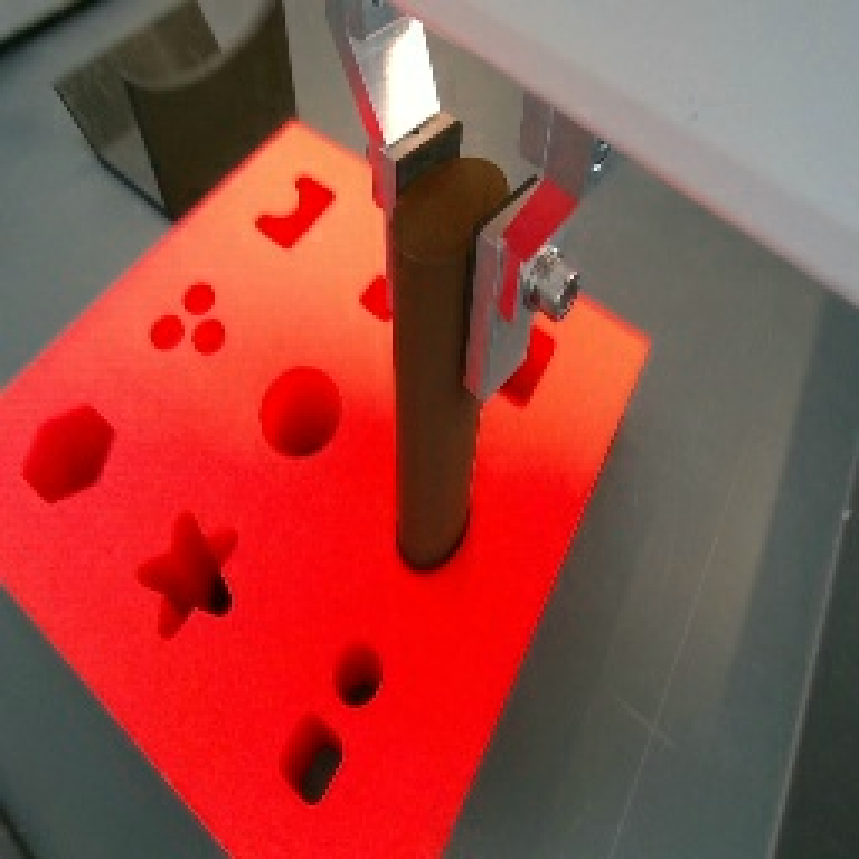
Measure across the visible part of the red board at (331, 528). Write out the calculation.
True size ~ 22.7 cm
Edge pixels: (44, 352), (525, 647)
Size in the image = sqrt((525 - 44)**2 + (647 - 352)**2) = 564 px
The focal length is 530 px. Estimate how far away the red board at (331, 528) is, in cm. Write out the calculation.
Depth = focal length * true size / size in the image = 530 * 22.7 / 564 = 21.3 cm
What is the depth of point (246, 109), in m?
0.35
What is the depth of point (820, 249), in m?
0.06
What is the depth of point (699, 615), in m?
0.25
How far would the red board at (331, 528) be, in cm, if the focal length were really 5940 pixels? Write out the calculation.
Depth = focal length * true size / size in the image = 5940 * 22.7 / 564 = 239.1 cm
